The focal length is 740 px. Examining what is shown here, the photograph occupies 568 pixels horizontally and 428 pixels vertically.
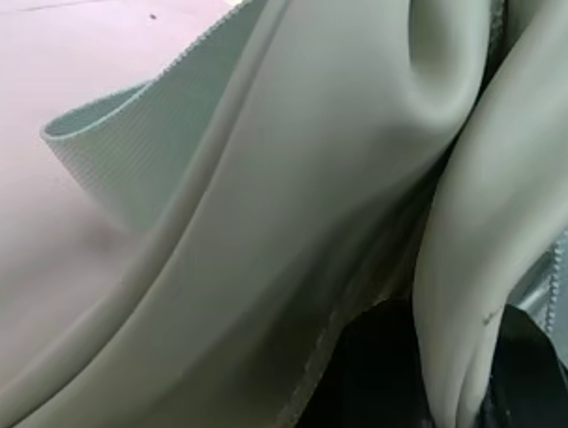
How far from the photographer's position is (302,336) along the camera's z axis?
3.12 inches

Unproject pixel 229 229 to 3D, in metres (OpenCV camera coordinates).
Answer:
(-0.005, 0.002, 0.070)

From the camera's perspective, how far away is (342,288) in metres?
0.078

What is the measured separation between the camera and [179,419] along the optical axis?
8.1cm

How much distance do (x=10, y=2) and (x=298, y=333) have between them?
321 millimetres

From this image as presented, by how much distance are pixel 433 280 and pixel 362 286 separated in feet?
0.043

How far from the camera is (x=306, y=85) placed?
0.069 meters

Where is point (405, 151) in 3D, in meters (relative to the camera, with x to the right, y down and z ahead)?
(0.012, -0.006, 0.069)

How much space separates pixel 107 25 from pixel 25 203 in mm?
159

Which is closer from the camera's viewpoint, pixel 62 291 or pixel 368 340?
pixel 368 340

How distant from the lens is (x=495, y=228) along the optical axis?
0.220 ft

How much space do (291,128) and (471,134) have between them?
0.017m

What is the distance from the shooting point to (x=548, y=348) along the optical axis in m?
0.068

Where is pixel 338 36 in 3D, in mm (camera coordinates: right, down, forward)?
(5, -16, 70)

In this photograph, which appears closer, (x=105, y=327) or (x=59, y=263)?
(x=105, y=327)

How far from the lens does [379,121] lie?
68mm

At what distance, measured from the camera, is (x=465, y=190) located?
0.067m

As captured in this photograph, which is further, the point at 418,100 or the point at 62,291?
the point at 62,291

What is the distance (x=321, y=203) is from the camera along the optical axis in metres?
0.070
